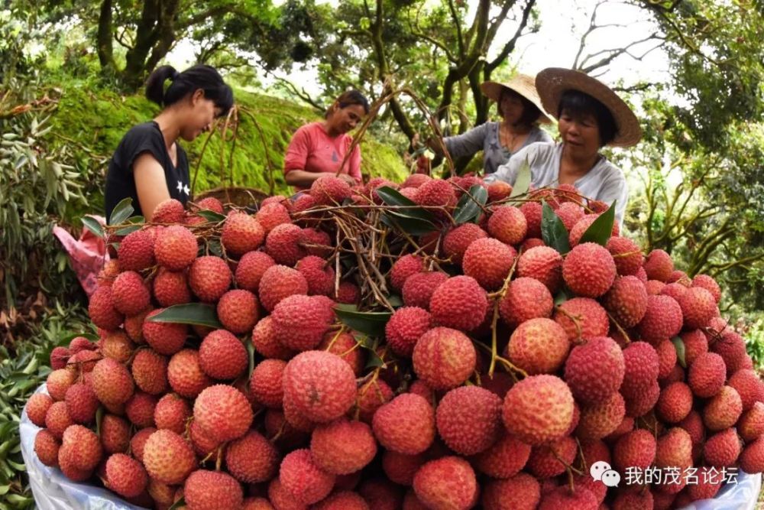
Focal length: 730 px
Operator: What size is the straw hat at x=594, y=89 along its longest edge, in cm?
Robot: 41 centimeters
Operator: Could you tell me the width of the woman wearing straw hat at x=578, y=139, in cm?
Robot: 41 centimeters
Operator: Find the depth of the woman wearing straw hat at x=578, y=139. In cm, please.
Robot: 252 centimeters
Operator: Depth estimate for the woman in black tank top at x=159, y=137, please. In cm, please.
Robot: 235 centimeters
